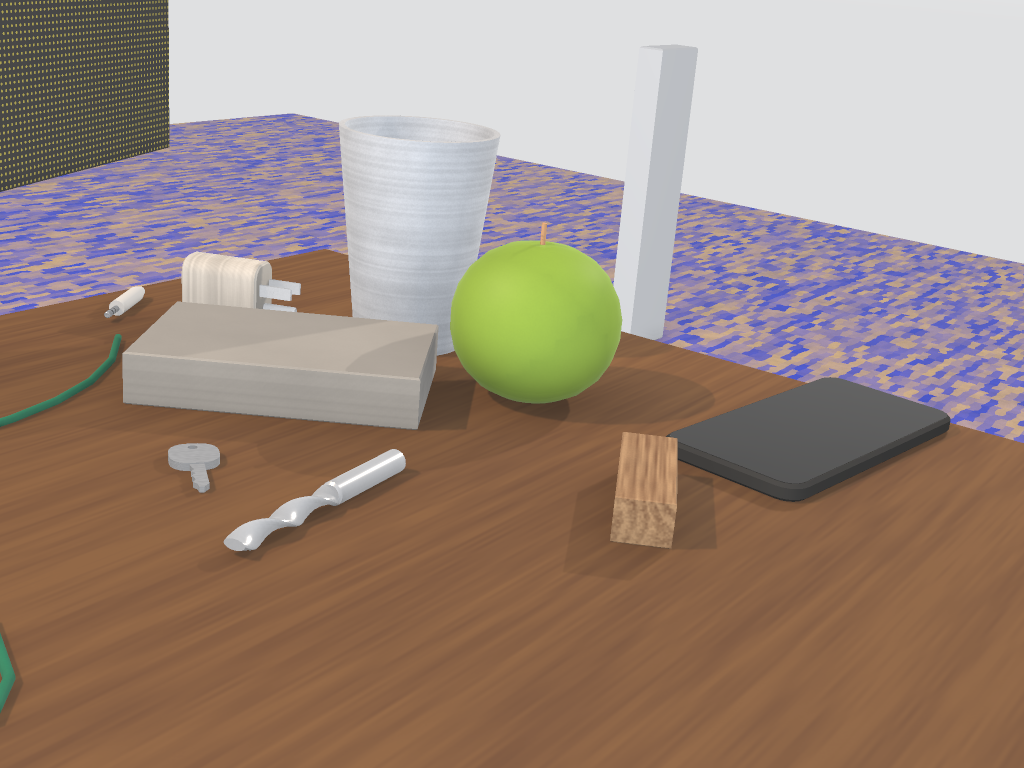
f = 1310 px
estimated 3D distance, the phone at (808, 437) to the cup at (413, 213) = 22 centimetres.
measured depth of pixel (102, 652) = 40 centimetres.
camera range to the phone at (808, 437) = 60 centimetres.
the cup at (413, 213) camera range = 66 centimetres.
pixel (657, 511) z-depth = 49 centimetres.
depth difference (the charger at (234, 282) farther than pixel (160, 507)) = 20 centimetres.
